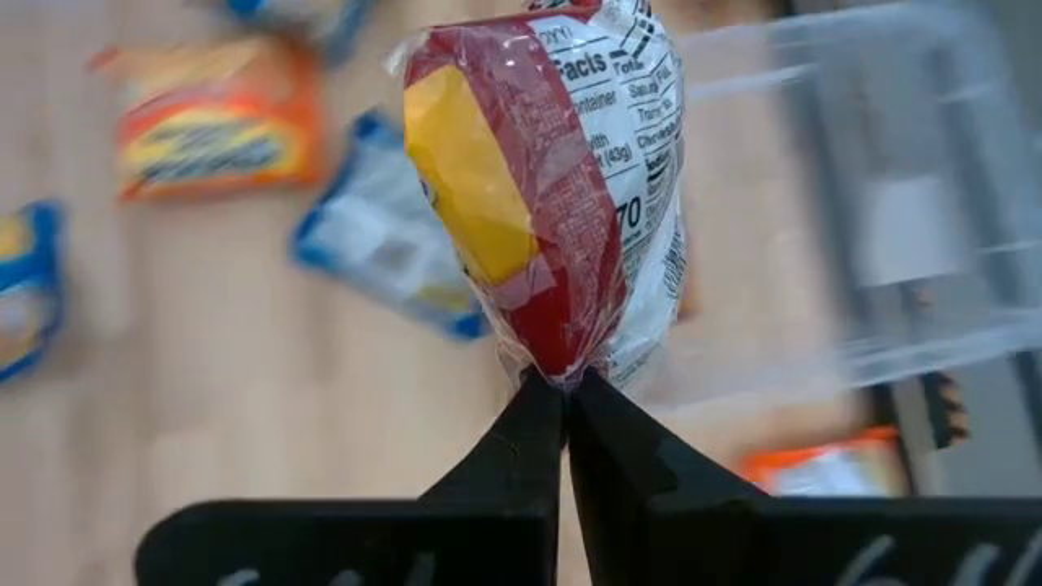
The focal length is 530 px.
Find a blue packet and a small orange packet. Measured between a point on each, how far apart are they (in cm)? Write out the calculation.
Blue packet: at (30, 228), depth ≈ 36.5 cm
Small orange packet: at (218, 135), depth ≈ 35.9 cm
Offset in the image plane ≈ 14.9 cm
Depth offset = 36.5 - 35.9 = 0.6 cm
Total distance = √(offset in the image plane² + depth offset²) = √(14.9² + 0.6²) = 14.9 cm
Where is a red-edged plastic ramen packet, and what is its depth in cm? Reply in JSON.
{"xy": [544, 98], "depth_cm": 8.4}
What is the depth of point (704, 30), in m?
0.437
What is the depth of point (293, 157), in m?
0.374
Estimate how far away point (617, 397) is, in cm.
8.8
